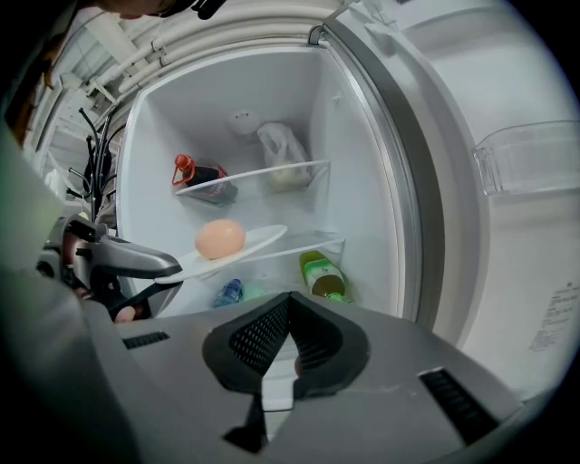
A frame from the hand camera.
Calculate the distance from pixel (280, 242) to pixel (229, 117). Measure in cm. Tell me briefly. The real-world distance between pixel (280, 242) and pixel (229, 117) is approximately 49.6cm.
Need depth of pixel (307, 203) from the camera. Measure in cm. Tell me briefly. The distance between the lens and pixel (307, 203) is 59.4cm.
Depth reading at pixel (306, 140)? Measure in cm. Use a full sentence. From the look of it, pixel (306, 140) is 42.3cm from the camera.
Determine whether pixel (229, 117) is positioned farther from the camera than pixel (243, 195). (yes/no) no
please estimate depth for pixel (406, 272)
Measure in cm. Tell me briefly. Pixel (406, 272) is at a depth of 15.3cm.
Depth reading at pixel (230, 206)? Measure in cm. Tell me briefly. Pixel (230, 206) is at a depth of 57.4cm.
